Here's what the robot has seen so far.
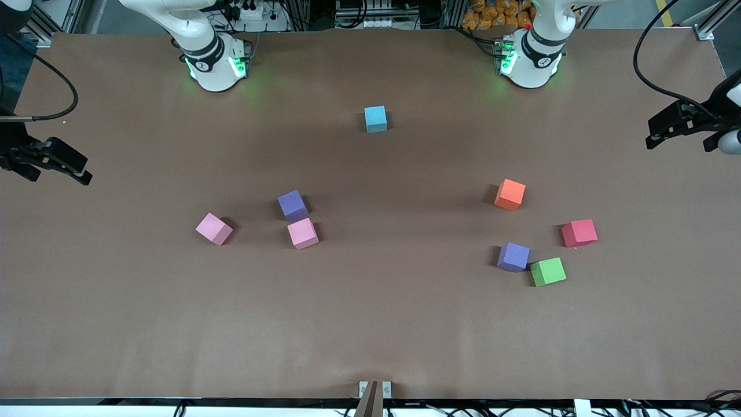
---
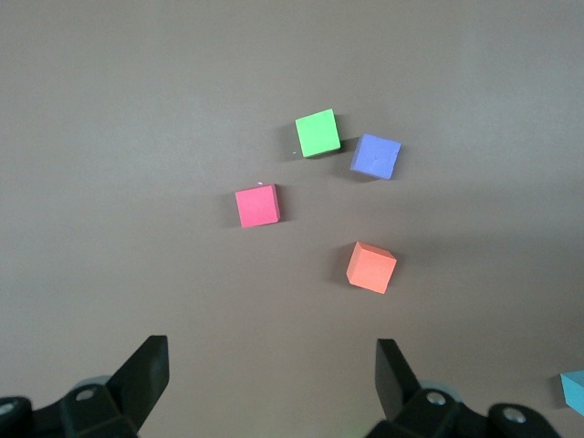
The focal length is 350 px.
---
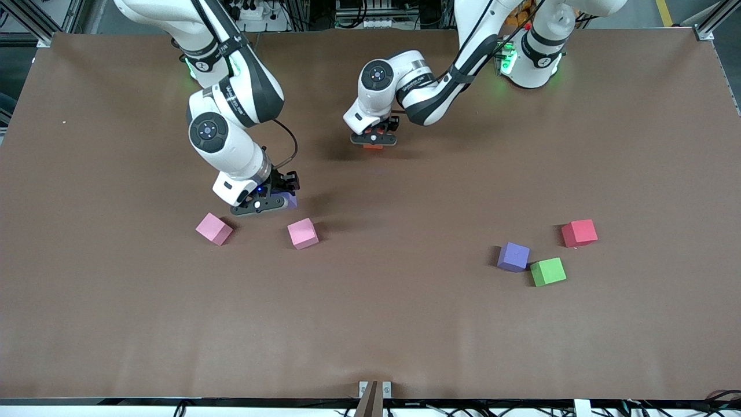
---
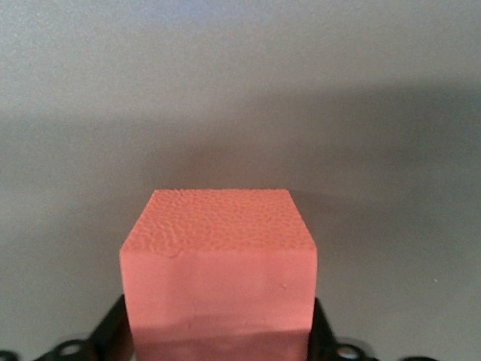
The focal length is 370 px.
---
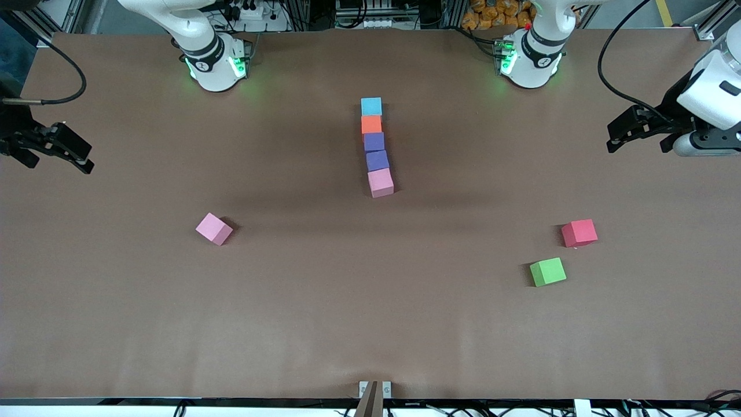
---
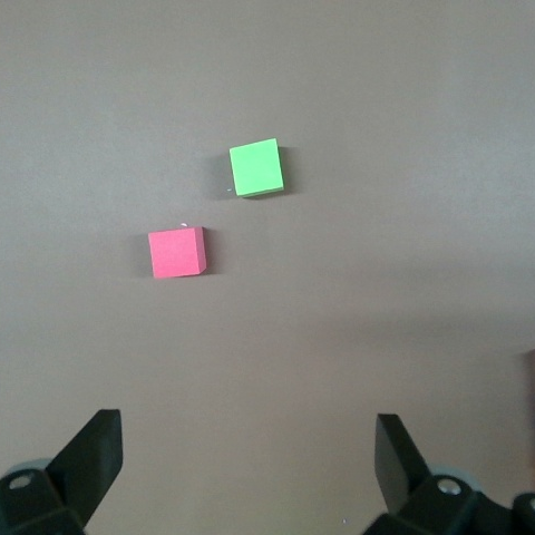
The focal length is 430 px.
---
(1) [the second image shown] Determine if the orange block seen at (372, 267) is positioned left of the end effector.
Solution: no
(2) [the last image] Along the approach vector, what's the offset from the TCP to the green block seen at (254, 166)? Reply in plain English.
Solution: Something like 0.389 metres.
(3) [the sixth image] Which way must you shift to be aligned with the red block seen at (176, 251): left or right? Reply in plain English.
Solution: Pretty sure it's left.
